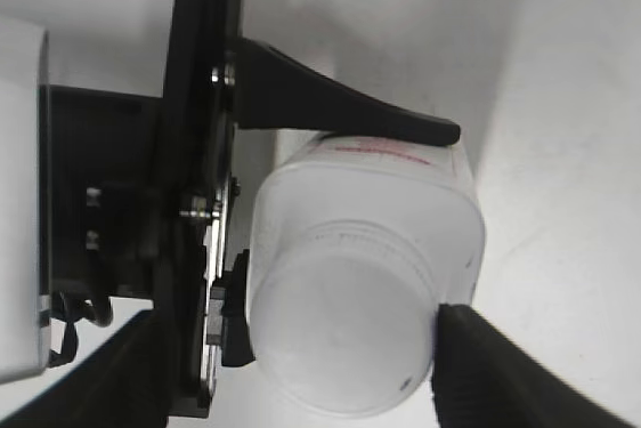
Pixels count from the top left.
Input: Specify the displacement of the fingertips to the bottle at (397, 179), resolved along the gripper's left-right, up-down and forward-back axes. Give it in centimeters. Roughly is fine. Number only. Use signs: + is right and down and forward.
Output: [2, -3, 3]
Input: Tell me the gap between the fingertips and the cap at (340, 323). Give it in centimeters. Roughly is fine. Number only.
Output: 1
